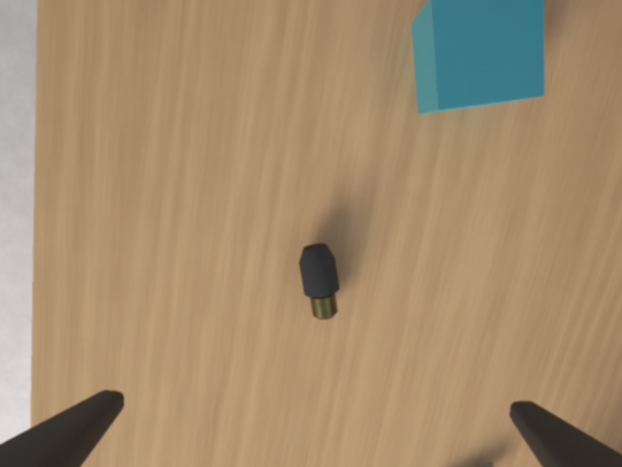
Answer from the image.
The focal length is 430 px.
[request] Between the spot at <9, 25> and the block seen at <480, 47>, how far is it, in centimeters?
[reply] That's roughly 129.2 cm.
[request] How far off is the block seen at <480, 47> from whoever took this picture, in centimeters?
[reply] 16.0 cm.
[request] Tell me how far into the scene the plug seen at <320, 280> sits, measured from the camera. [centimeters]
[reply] Roughly 20.7 cm.
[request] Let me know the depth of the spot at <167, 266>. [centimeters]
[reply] Close to 22.8 cm.
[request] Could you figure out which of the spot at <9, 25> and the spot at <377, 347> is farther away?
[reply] The spot at <9, 25>, by depth.
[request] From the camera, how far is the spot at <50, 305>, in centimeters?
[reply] 23.6 cm or so.
